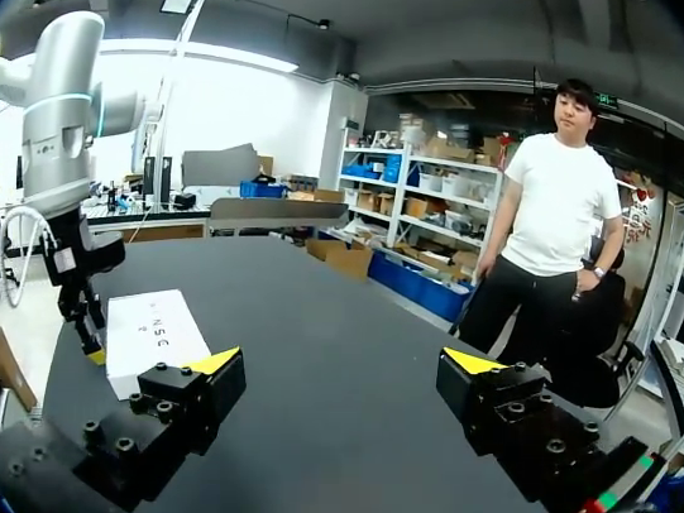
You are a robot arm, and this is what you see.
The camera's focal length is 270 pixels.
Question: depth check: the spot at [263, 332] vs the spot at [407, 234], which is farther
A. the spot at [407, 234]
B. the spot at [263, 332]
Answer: A. the spot at [407, 234]

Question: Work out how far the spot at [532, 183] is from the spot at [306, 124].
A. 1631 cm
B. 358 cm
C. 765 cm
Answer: B. 358 cm

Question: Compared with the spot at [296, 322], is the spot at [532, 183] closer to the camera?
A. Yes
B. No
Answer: B. No

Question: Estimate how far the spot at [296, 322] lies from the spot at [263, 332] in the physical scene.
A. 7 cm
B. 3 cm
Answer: A. 7 cm

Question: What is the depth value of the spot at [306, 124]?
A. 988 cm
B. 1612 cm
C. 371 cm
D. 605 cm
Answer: C. 371 cm

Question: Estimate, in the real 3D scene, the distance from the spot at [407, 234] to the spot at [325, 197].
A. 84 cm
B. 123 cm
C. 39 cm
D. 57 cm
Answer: B. 123 cm

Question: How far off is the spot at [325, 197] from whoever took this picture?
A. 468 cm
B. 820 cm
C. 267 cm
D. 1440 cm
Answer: C. 267 cm

